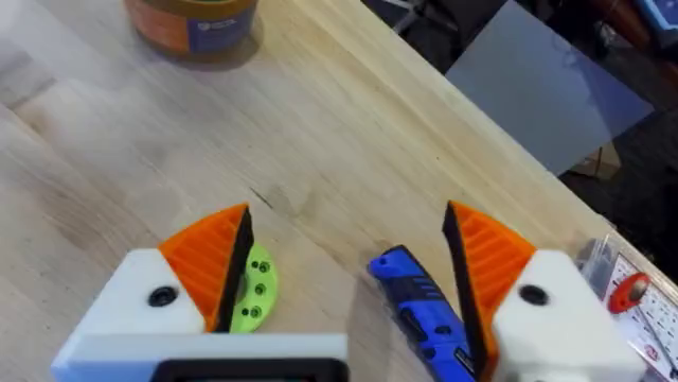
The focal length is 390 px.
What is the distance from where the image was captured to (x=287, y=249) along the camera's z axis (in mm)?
380

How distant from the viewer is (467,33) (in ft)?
4.471

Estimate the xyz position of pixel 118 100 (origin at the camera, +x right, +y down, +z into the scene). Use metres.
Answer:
(-0.217, -0.082, 0.373)

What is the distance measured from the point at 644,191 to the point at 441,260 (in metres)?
2.333

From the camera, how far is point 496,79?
1.428 meters

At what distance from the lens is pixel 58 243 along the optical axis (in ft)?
1.029

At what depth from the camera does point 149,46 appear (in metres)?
0.405

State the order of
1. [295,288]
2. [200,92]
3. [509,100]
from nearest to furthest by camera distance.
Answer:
1. [295,288]
2. [200,92]
3. [509,100]

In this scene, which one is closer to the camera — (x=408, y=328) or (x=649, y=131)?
(x=408, y=328)

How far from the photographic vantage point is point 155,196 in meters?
0.353

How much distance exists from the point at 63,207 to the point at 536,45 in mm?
1392

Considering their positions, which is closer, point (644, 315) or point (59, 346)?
point (59, 346)

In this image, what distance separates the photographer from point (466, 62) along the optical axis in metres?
1.433

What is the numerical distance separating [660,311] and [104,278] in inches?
24.00

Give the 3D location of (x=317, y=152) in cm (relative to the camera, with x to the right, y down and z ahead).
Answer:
(-2.9, -3.7, 43.2)

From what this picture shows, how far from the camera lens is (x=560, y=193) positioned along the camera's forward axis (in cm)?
54.8

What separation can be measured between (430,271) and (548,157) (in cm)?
137.0

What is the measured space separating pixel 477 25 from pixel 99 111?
4.331ft

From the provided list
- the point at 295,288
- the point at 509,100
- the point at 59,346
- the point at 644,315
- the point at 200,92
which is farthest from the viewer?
the point at 509,100

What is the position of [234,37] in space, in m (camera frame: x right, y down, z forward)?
(-0.112, -0.153, 0.400)

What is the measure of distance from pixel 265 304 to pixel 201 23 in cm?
25.7

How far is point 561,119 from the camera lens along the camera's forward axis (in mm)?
1429
